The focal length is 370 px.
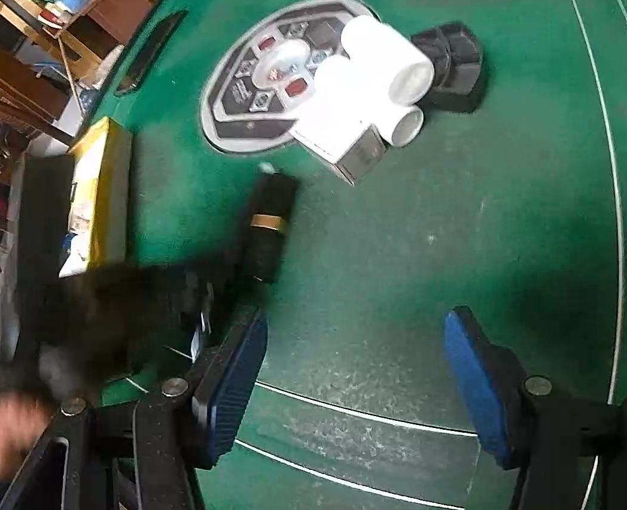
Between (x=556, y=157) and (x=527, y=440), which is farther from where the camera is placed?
(x=556, y=157)

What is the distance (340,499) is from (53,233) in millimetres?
198

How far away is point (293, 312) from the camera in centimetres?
22.9

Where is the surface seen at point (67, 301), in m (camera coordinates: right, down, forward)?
(-0.106, 0.023, 0.132)

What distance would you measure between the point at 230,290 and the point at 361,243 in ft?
0.330

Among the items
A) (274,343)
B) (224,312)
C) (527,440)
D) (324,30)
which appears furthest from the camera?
(324,30)

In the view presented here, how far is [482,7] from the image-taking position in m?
0.225

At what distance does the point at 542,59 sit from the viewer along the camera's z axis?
191 mm

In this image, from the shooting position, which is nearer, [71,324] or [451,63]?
[71,324]

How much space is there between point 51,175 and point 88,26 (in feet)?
7.591

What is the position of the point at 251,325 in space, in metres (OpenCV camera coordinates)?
(-0.020, 0.022, 0.113)

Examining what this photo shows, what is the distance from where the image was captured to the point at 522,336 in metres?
0.163

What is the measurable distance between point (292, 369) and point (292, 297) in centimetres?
4.6

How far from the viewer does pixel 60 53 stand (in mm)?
1686

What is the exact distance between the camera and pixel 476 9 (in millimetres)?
227

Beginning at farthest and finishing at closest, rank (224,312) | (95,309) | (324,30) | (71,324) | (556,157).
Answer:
(324,30) > (224,312) > (556,157) > (95,309) > (71,324)

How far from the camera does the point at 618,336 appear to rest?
0.137 m

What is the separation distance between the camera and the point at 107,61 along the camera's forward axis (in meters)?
1.730

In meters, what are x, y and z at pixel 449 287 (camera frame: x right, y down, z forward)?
(0.073, 0.018, 0.188)

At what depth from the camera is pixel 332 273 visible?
22.3cm

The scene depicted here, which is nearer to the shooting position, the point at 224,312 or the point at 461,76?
the point at 461,76

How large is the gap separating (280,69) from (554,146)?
9.41 inches

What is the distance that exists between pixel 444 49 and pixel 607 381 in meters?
0.219
